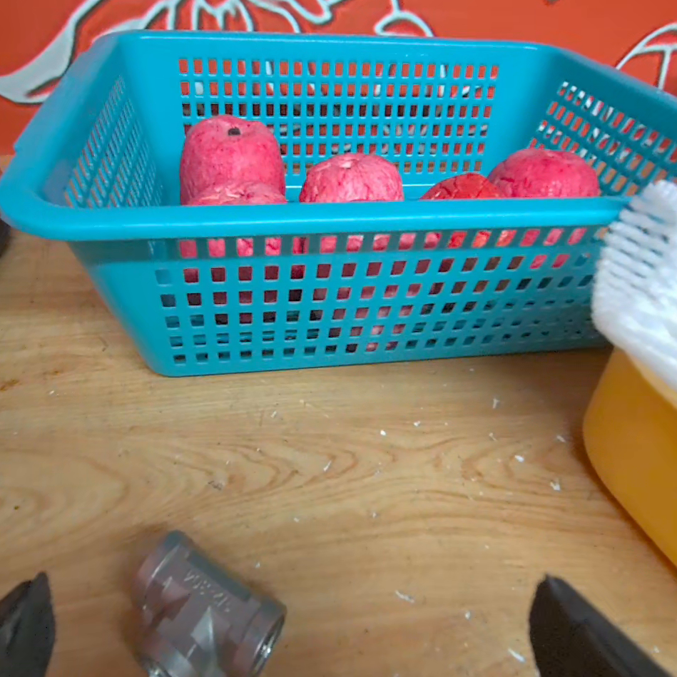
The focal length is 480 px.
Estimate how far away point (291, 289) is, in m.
0.209
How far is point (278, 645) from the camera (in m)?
0.163
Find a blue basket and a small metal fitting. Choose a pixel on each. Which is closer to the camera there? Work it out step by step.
Blue basket: pixel (277, 286), depth ≈ 19.7 cm
Small metal fitting: pixel (210, 637), depth ≈ 14.4 cm
Depths: 14.4 < 19.7
Answer: small metal fitting
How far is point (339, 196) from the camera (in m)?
0.276
